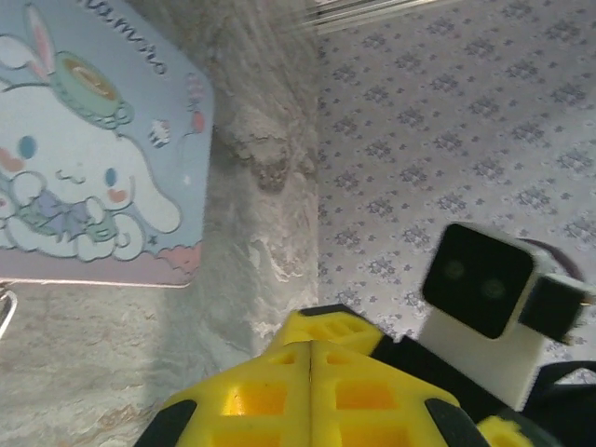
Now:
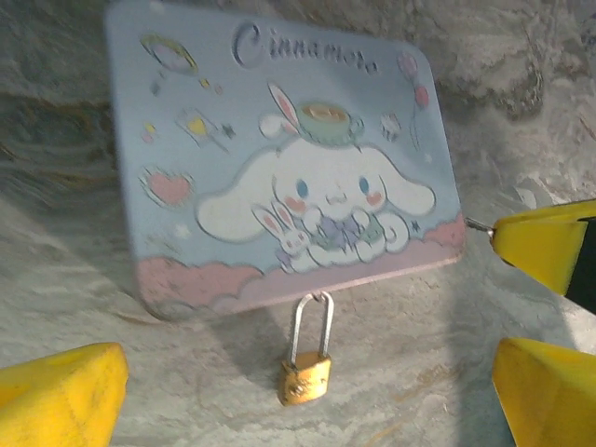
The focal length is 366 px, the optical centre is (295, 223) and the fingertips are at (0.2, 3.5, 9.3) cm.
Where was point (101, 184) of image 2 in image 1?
out of view
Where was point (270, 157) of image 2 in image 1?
out of view
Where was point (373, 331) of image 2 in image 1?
[62, 357]
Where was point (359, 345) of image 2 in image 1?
[36, 373]
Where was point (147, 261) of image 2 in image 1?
out of view
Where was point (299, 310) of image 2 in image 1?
out of view
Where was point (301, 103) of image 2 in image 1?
[66, 54]
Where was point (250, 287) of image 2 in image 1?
out of view
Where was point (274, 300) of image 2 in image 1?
out of view
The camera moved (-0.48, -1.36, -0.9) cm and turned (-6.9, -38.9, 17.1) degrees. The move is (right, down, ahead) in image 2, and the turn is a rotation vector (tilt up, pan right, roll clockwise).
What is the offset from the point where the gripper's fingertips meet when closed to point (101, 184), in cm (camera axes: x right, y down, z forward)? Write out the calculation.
Same point in image 1: out of view, so can't triangulate
Depth by eye: about 19.2 cm
Right of the camera = (x - centre x) * depth / focal length = (101 - 295) * 19.2 / 366 = -10.2 cm
Down from the camera = (y - centre y) * depth / focal length = (184 - 223) * 19.2 / 366 = -2.0 cm
Offset = (right, down, depth) - fingertips = (-10.2, -2.0, 19.2) - (0.2, 3.5, 9.3) = (-10.4, -5.5, 9.9) cm
Between the fingers? no
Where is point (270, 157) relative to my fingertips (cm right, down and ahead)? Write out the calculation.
Same point in image 1: out of view, so can't triangulate
Depth by eye: about 15.7 cm
Right of the camera = (x - centre x) * depth / focal length = (270 - 295) * 15.7 / 366 = -1.1 cm
Down from the camera = (y - centre y) * depth / focal length = (157 - 223) * 15.7 / 366 = -2.8 cm
Offset = (right, down, depth) - fingertips = (-1.1, -2.8, 15.7) - (0.2, 3.5, 9.3) = (-1.3, -6.3, 6.4) cm
Between the fingers? no
